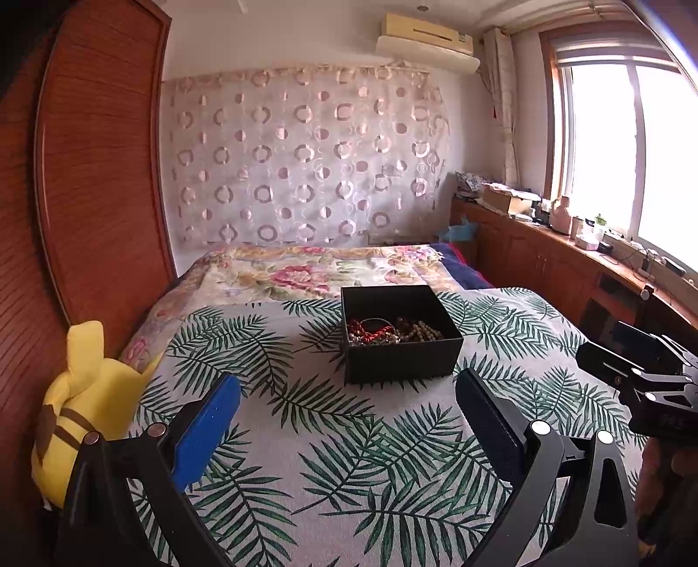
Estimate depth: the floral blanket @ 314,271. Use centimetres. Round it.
Estimated at 126cm.
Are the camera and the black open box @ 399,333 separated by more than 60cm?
no
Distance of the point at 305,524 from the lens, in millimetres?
149mm.
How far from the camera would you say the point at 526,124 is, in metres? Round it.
Roughly 1.45m from the viewpoint.
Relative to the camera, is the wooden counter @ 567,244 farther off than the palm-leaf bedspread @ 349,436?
yes
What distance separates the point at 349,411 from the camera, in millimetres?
Depth: 256mm.
